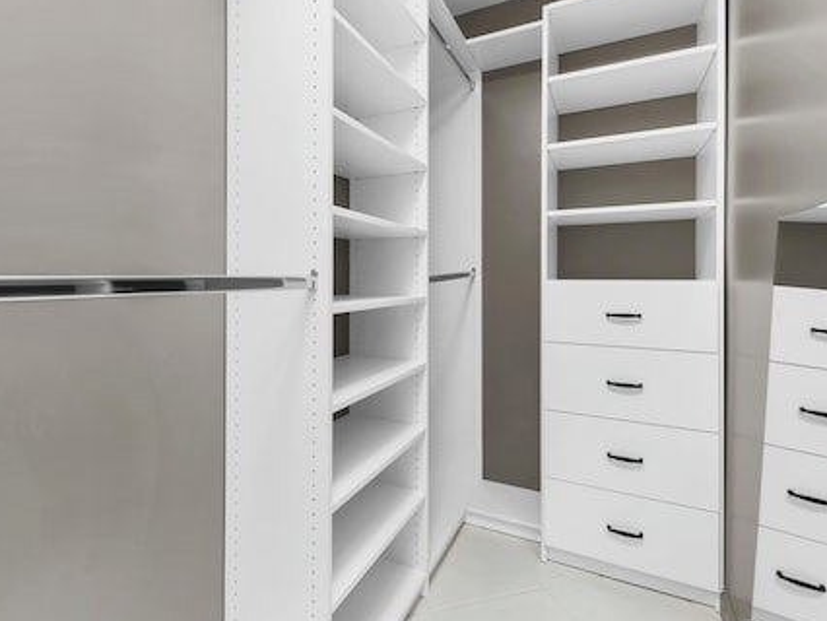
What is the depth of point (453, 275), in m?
2.258
